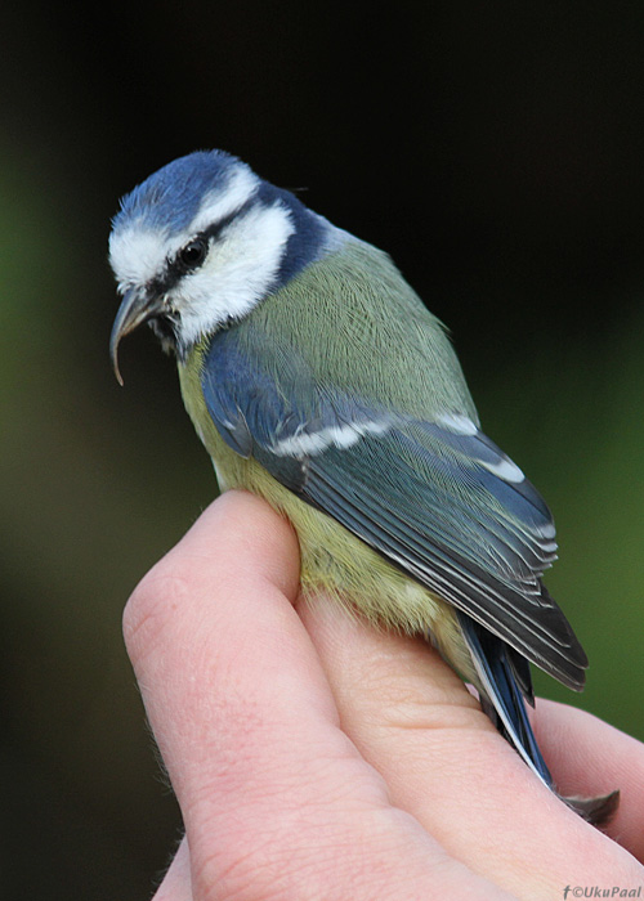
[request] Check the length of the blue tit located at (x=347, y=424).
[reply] At full length, the blue tit located at (x=347, y=424) measures close to 10.3 cm.
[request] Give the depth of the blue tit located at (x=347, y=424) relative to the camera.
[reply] The camera sees the blue tit located at (x=347, y=424) at a depth of 17.3 cm.
